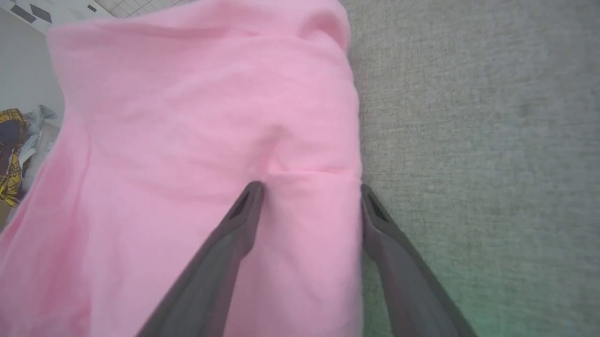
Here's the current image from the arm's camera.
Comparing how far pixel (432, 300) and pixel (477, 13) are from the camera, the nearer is pixel (432, 300).
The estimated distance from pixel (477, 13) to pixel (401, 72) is 4.3 cm.
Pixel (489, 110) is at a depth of 9.0 cm.
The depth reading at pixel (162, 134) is 12.9 cm.
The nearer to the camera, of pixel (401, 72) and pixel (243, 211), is pixel (243, 211).
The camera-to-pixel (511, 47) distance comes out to 9.3 cm.
